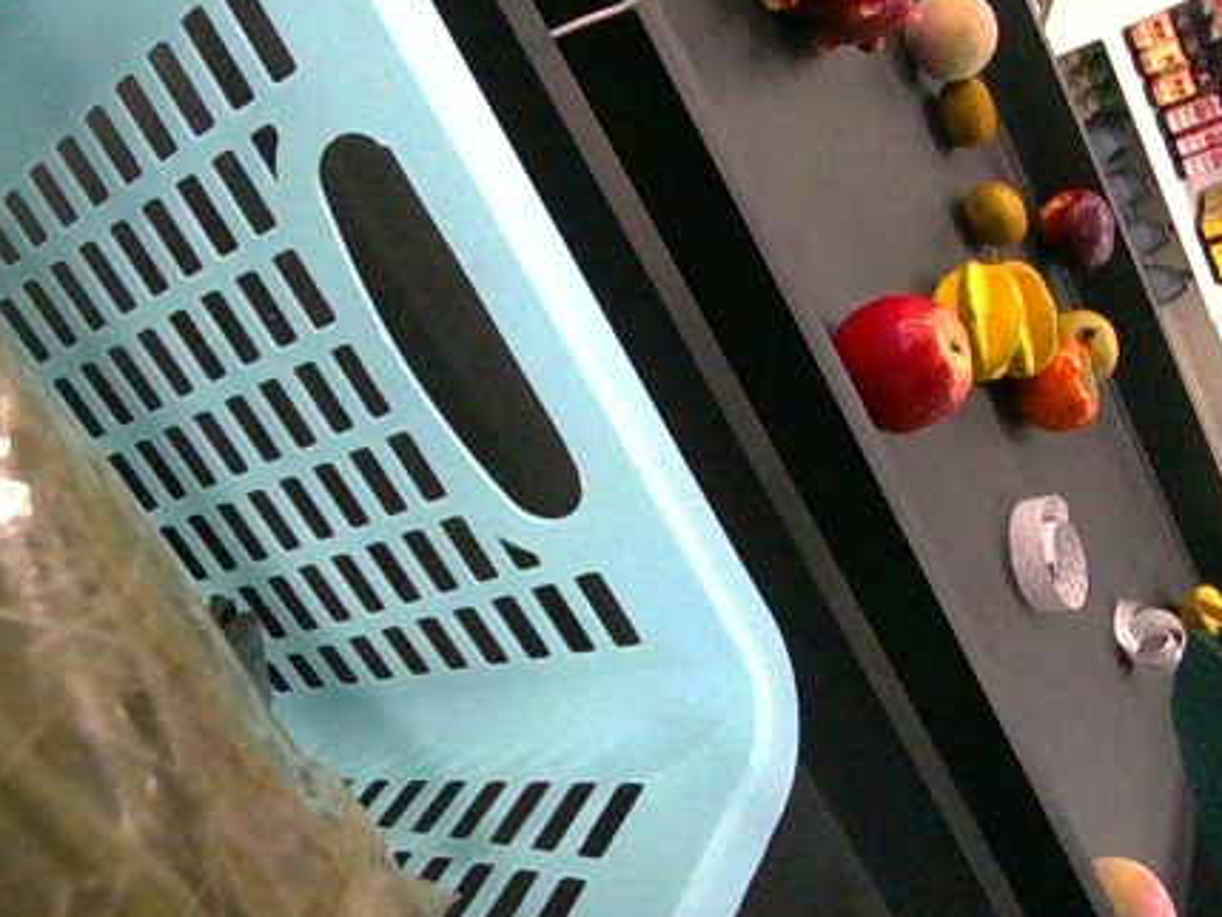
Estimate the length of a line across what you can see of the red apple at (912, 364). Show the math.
Physical size ~ 9.0 cm
Opposite edges: (881, 300), (939, 418)
Size in the image = sqrt((939 - 881)**2 + (418 - 300)**2) = 131 px
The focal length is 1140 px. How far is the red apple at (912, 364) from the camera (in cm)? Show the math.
Distance from the camera = focal length * physical size / size in the image = 1140 * 9.0 / 131 = 78.3 cm
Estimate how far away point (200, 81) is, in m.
0.266
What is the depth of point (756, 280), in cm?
62.7
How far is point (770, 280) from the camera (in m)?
0.624
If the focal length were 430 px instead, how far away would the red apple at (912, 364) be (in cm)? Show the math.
Distance from the camera = focal length * physical size / size in the image = 430 * 9.0 / 131 = 29.5 cm
